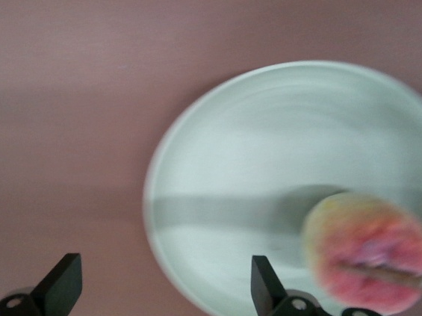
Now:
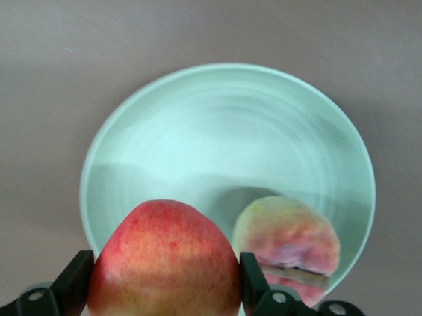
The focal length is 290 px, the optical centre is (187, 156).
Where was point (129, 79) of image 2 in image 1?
[185, 89]
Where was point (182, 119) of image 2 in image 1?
[241, 123]
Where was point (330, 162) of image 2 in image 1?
[403, 152]
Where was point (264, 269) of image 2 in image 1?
[345, 269]
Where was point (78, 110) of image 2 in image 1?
[137, 124]
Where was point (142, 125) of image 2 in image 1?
[202, 132]
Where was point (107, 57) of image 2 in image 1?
[162, 70]
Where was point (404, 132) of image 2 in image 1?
out of view
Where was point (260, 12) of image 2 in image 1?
[313, 6]
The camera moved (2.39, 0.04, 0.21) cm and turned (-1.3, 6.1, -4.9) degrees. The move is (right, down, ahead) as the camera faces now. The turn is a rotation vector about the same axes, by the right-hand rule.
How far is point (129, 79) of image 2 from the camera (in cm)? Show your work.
Same point in image 1: (185, 89)
Lens distortion: small
Without the rotation = (185, 89) rotated by (1.3, -6.1, 4.9) degrees = (160, 80)
Parallax in x = 160 − 129 = 31 px
Pixels from centre = 160 − 187 = -27 px
Depth = (focal length × move right − pixels from centre × move ahead) / parallax = (290 × 2.39 − (-27) × 0.21) / 31 = (693.1 − (-5.67)) / 31 = 698.77 / 31 = 22.5 cm
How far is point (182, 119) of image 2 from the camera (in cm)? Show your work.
Same point in image 1: (241, 123)
Lens distortion: small
Without the rotation = (241, 123) rotated by (1.3, -6.1, 4.9) degrees = (213, 120)
Parallax in x = 213 − 182 = 31 px
Pixels from centre = 213 − 187 = 26 px
Depth = (focal length × move right − pixels from centre × move ahead) / parallax = (290 × 2.39 − 26 × 0.21) / 31 = (693.1 − 5.46) / 31 = 687.64 / 31 = 22.2 cm
